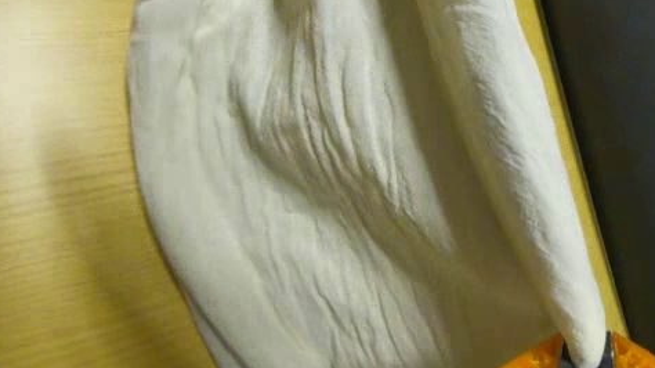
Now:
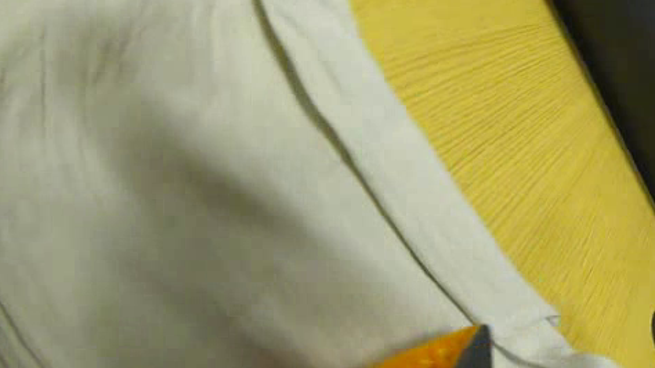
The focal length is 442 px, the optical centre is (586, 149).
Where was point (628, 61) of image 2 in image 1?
[608, 142]
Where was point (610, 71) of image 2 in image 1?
[593, 147]
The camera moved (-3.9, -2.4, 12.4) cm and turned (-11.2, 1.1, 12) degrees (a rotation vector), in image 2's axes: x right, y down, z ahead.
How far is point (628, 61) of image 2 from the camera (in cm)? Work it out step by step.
Match in image 1: (608, 142)
Lens distortion: too large to triangulate
Depth by eye ≈ 44.9 cm
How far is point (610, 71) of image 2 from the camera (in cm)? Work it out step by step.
Match in image 1: (593, 147)
Lens distortion: too large to triangulate
Depth by eye ≈ 46.7 cm
